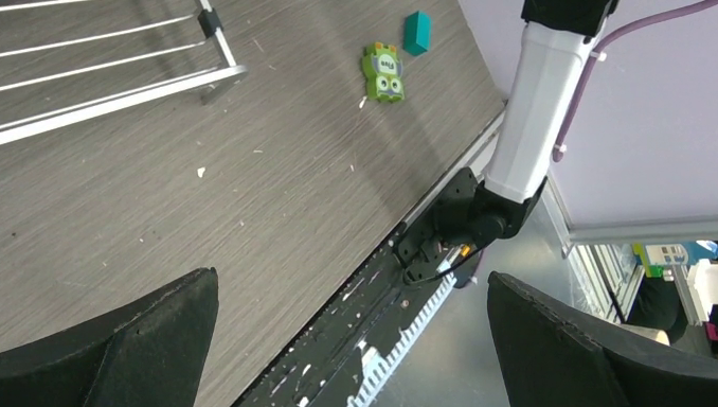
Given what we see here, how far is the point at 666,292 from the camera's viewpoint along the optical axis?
1.37 m

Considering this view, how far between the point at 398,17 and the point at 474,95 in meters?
0.18

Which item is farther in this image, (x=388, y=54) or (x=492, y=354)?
(x=492, y=354)

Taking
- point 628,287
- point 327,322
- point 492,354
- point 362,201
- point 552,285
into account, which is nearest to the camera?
point 327,322

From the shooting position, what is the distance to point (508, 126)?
0.46 metres

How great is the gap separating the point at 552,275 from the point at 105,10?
2.524 feet

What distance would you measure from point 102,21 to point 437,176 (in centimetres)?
43.8

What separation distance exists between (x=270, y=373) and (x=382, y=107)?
0.35 m

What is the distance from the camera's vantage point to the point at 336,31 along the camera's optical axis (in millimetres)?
562

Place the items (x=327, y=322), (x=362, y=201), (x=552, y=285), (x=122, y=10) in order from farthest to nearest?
(x=552, y=285) > (x=362, y=201) > (x=327, y=322) > (x=122, y=10)

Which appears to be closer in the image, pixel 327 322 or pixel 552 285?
pixel 327 322

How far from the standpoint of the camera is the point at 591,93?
28.85 inches

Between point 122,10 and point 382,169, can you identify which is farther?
point 382,169

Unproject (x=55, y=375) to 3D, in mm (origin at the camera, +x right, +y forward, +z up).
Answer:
(-47, 68, -26)

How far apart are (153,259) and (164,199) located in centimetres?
5.4

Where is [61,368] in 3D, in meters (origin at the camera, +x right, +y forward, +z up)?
(-0.047, 0.070, -0.026)

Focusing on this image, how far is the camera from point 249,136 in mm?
471

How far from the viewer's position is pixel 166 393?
0.352 ft

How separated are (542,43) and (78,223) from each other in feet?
1.35

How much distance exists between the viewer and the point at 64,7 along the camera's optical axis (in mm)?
375

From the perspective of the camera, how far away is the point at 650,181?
0.75 m

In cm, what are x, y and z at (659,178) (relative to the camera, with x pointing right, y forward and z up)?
(48.9, 74.1, 4.0)

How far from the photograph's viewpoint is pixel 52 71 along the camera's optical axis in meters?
0.36
